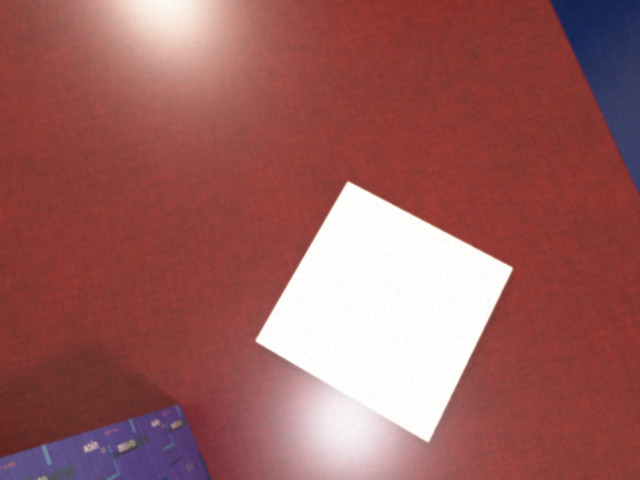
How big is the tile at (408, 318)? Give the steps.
Physical size ≈ 9.3 cm
Edges: (304, 258), (469, 354)
Apparent size = √((469 − 304)² + (354 − 258)²) = 191 px
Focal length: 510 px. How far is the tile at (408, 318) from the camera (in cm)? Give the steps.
Depth = focal length × physical size ÷ apparent size = 510 × 9.3 ÷ 191 = 24.8 cm
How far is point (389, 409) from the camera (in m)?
0.24
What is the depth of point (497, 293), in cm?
25.1
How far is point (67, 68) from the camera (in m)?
0.29
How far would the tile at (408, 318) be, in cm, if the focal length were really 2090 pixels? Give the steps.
Depth = focal length × physical size ÷ apparent size = 2090 × 9.3 ÷ 191 = 101.8 cm
